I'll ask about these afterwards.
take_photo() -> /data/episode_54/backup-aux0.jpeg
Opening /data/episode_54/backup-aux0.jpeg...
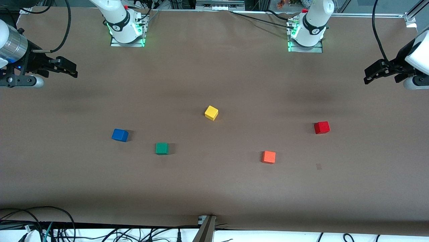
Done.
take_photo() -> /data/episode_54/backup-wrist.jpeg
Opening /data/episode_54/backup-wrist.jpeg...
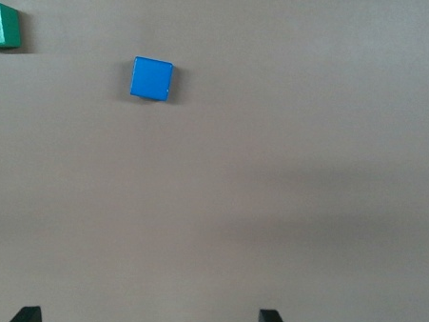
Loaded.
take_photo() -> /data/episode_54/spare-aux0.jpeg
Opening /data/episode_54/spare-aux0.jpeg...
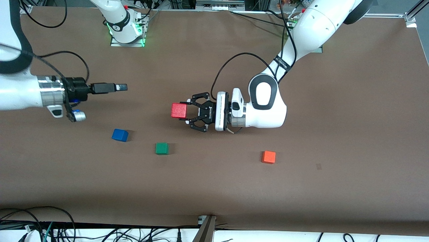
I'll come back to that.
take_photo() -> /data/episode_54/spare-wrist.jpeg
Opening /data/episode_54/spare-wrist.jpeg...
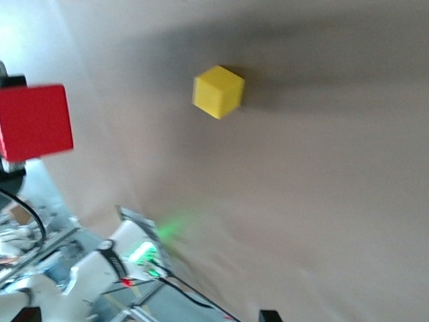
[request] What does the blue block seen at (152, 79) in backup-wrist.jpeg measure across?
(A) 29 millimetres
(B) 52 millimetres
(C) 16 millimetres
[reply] (B)
